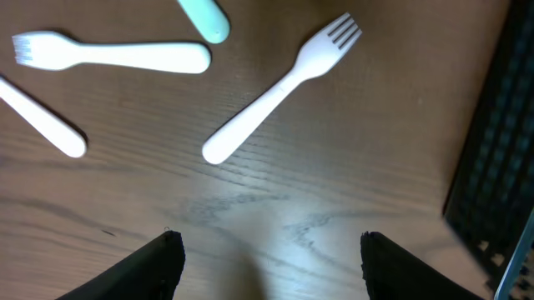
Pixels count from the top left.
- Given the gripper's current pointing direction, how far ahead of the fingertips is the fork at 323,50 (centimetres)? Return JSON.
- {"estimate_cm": 14.2}
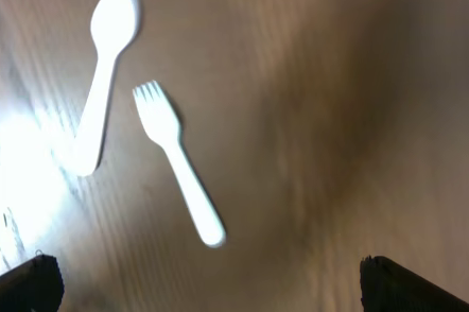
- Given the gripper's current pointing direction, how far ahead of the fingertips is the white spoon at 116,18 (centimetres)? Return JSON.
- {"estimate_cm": 22.8}
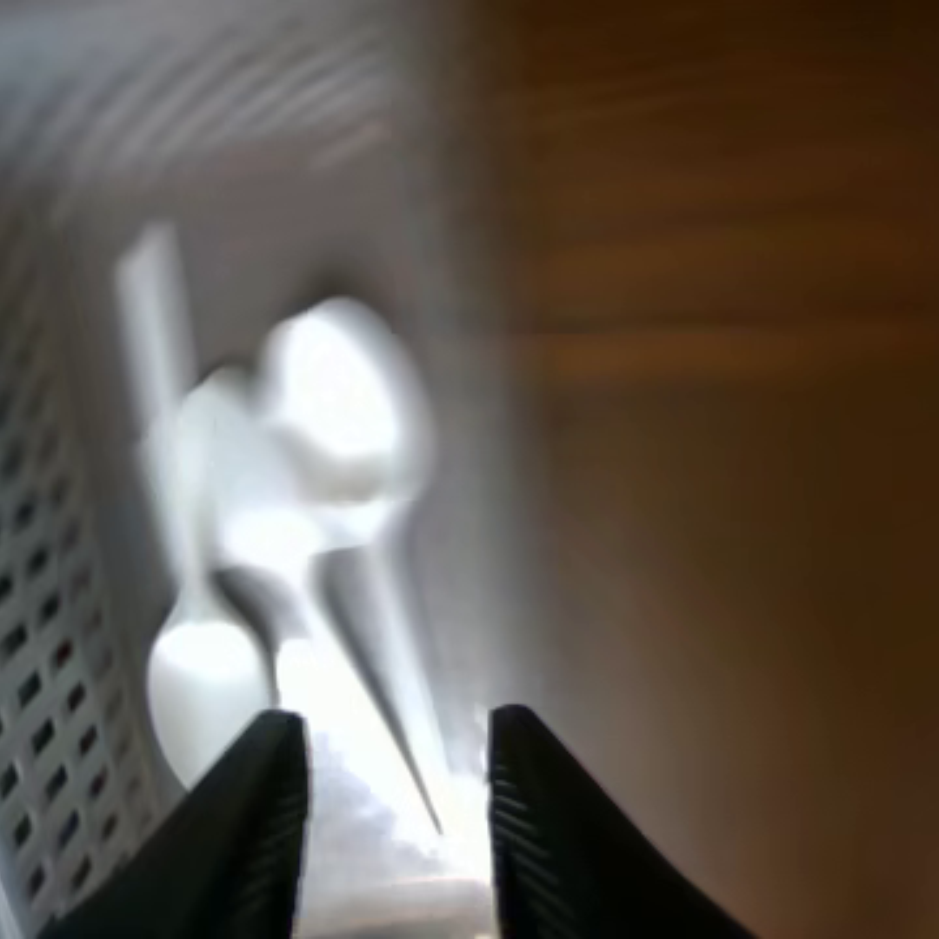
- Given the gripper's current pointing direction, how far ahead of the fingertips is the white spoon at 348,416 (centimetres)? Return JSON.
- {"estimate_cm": 16.4}
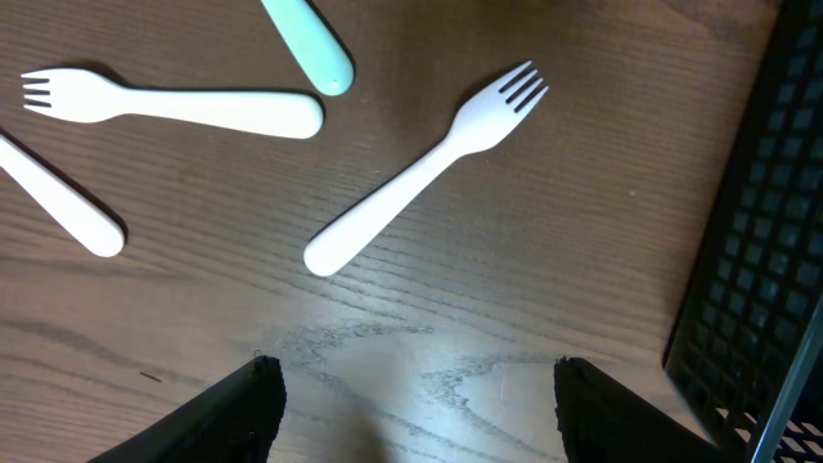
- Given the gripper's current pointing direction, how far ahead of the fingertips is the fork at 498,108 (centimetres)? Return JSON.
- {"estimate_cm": 14.4}
